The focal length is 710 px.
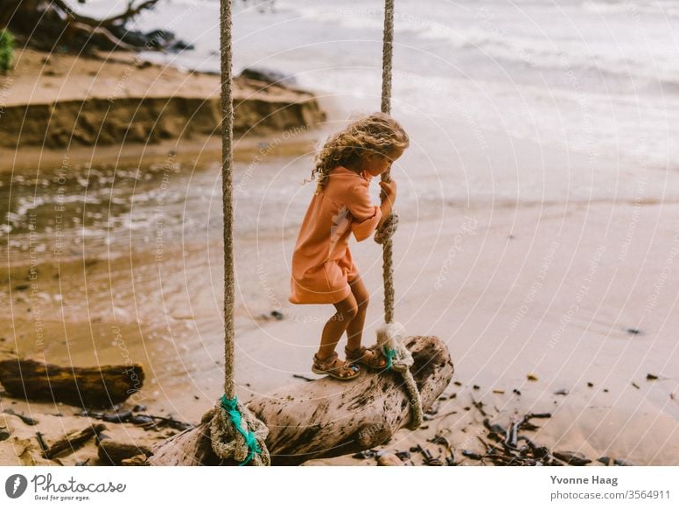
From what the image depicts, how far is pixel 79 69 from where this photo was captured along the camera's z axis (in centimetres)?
614

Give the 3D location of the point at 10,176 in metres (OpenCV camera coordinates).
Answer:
(-2.26, -0.54, 4.90)

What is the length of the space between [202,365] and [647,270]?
7.24 ft

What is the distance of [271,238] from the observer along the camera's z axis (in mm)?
4069

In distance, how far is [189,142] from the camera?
19.5 ft

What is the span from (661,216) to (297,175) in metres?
2.47

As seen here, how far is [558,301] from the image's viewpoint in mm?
3243

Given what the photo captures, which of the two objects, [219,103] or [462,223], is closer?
[462,223]

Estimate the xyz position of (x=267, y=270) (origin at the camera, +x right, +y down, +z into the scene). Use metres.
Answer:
(-0.37, 0.08, 3.62)

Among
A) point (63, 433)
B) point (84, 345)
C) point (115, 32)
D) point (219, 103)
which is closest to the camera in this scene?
point (63, 433)

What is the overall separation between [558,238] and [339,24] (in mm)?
5801

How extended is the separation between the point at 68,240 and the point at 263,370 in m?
1.74

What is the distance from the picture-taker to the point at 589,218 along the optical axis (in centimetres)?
432

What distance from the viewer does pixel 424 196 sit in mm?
4712

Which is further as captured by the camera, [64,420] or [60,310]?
[60,310]

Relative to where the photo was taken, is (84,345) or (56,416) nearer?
(56,416)

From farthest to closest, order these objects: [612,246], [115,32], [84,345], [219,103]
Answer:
[115,32] → [219,103] → [612,246] → [84,345]

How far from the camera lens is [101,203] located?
4508mm

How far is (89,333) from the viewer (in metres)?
2.94

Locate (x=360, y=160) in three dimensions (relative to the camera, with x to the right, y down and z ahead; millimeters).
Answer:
(50, -221, 1675)

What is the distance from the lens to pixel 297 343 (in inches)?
115

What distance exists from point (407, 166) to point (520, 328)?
2329 millimetres

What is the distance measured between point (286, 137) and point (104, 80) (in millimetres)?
1596
